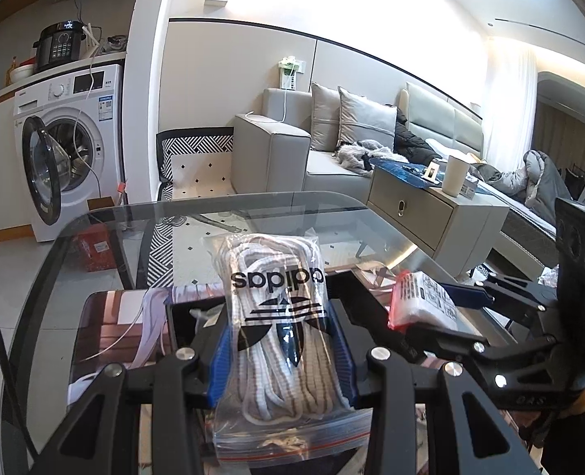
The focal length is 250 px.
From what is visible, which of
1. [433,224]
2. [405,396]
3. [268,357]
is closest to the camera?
[405,396]

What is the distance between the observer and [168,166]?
149.2 centimetres

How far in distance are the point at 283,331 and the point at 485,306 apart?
172 millimetres

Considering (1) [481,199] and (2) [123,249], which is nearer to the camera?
(2) [123,249]

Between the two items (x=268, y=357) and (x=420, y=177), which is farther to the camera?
(x=420, y=177)

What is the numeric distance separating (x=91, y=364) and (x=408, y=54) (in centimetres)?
272.7

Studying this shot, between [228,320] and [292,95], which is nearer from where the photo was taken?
[228,320]

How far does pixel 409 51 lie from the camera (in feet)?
5.535

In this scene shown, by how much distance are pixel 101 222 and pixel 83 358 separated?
30.7cm

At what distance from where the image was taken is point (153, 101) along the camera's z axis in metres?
1.013

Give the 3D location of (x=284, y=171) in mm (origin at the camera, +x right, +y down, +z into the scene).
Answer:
(-35, -286, 1061)

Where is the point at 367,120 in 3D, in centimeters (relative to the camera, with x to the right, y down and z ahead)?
(47.0, -72.6, 139.4)

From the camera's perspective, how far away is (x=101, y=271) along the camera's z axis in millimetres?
278

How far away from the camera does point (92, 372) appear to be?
0.519 feet

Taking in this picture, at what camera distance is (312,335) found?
0.338 ft

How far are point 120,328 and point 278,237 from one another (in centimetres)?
22.1

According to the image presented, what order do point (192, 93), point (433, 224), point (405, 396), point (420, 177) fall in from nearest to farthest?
point (405, 396)
point (433, 224)
point (420, 177)
point (192, 93)

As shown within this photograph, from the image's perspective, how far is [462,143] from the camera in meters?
2.324

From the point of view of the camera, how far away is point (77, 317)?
0.203 metres

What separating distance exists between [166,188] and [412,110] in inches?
82.15

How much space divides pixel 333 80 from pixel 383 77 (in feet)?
1.686

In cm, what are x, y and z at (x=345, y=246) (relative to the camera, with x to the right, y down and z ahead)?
(9.6, 1.5, 44.5)

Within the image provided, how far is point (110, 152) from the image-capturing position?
0.856 metres
